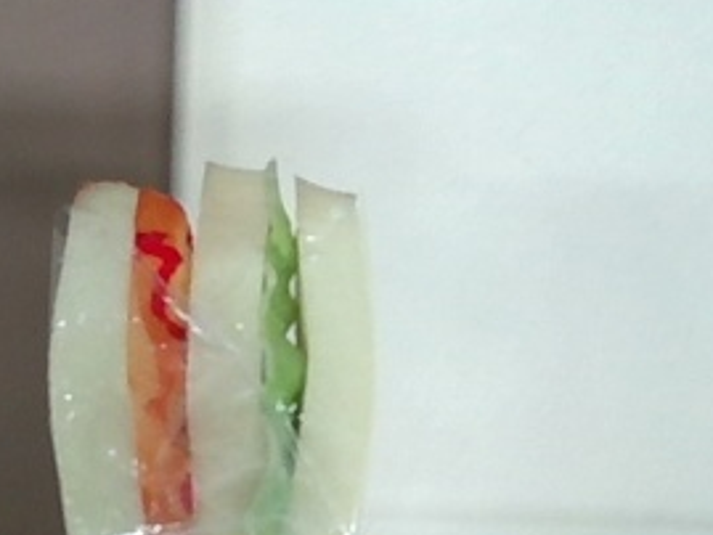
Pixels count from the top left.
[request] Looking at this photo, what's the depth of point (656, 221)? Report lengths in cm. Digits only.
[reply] 33.2
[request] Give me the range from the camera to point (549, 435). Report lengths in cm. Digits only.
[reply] 34.6
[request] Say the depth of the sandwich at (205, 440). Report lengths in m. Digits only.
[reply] 0.152
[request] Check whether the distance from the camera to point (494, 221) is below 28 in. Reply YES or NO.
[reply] YES.
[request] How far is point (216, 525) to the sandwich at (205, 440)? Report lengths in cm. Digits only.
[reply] 1.3
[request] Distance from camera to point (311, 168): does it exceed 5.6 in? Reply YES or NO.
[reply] YES.
